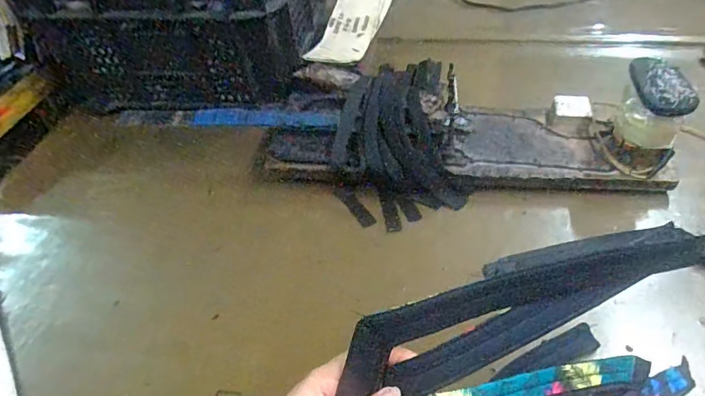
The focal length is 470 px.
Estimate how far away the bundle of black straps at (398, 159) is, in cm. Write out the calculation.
Endpoints: (361, 77), (415, 221)
True size ≈ 19.4 cm
Size in the image = √((415 − 361)² + (221 − 77)²) = 154 px
Depth = focal length × true size / size in the image = 470 × 19.4 / 154 = 59.2 cm
